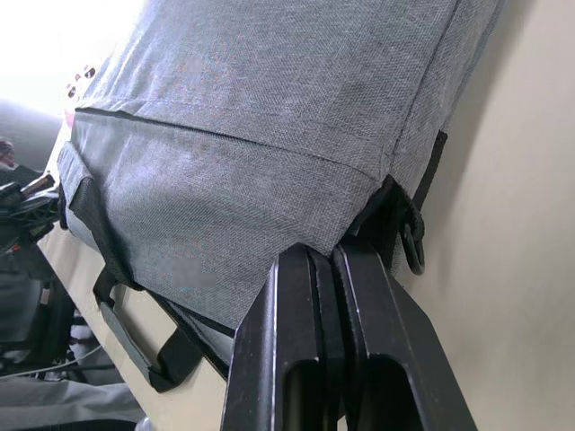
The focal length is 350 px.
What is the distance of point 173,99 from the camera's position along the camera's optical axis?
6.08 inches

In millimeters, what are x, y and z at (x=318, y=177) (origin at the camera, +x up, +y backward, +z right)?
(9, -90, 8)

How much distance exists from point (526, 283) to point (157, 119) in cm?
15.4

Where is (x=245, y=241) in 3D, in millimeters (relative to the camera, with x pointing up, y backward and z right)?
(-8, -105, -13)

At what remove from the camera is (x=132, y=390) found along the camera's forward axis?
24.3 centimetres

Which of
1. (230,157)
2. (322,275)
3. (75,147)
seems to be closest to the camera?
(322,275)

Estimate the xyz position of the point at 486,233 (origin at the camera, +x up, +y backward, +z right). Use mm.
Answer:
(-7, -119, 67)

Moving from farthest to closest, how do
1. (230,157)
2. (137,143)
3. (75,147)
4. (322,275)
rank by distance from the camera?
(75,147)
(137,143)
(230,157)
(322,275)

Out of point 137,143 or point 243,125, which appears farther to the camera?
point 137,143

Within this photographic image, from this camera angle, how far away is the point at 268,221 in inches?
3.82

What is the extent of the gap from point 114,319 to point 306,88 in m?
0.24

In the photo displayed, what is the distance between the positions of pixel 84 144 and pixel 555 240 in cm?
26.1

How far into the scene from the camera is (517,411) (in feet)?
0.33

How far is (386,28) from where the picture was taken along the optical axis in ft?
0.32

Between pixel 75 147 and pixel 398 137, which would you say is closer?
pixel 398 137

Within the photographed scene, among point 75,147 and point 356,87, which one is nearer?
point 356,87

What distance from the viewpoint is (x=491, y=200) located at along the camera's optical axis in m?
0.12

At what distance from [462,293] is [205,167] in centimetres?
9.7

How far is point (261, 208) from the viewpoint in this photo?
9.8 cm

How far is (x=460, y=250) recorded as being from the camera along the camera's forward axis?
124 mm

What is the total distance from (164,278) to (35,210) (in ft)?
0.87

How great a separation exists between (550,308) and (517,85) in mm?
76

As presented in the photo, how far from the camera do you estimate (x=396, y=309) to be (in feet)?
0.21
